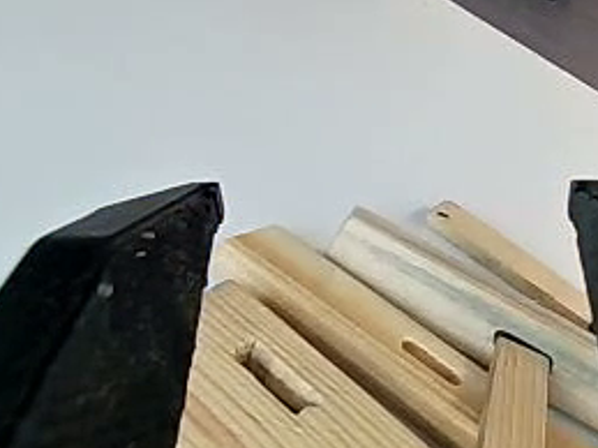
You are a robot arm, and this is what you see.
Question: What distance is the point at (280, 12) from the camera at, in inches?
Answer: About 23.4 inches.

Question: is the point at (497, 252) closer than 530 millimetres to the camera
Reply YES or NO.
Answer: YES.

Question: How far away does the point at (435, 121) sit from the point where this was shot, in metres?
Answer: About 0.520 metres.

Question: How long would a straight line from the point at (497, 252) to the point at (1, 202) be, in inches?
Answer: About 10.1 inches.

